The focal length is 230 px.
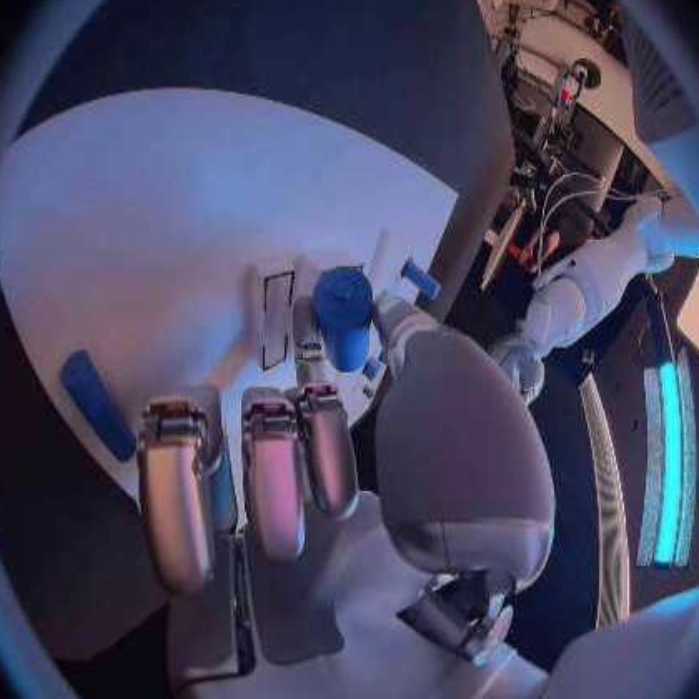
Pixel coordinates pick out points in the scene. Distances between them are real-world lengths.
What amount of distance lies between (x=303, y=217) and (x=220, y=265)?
1.98 inches

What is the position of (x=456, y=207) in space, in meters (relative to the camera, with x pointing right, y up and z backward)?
(0.155, 0.169, -0.283)

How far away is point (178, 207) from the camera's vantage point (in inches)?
2.66

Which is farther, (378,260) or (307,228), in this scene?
(378,260)

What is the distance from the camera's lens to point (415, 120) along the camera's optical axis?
135mm

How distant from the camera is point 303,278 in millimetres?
124

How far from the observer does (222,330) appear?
0.113 m

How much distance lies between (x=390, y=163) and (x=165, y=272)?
0.151 metres

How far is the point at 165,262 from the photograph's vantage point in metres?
0.073

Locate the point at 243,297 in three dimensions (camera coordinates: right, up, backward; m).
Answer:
(-0.058, 0.023, -0.114)

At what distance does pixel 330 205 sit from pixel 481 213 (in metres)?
0.446

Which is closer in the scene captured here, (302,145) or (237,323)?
(302,145)

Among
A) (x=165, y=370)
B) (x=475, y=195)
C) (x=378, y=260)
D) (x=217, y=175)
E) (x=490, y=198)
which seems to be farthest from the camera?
(x=490, y=198)

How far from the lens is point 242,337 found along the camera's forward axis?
0.127 meters

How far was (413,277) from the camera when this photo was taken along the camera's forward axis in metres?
0.227

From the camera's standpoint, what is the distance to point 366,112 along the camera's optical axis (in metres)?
0.105

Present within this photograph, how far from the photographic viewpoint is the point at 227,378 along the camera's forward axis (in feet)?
0.434

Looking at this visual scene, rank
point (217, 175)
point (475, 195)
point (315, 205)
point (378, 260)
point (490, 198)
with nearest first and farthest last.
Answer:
point (217, 175)
point (315, 205)
point (378, 260)
point (475, 195)
point (490, 198)

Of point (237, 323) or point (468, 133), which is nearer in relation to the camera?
point (237, 323)

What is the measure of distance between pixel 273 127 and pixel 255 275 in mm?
61

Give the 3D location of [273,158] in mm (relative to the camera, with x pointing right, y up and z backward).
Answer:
(-35, 71, -87)

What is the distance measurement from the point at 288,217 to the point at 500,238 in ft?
5.601

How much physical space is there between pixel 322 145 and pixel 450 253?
0.338 m
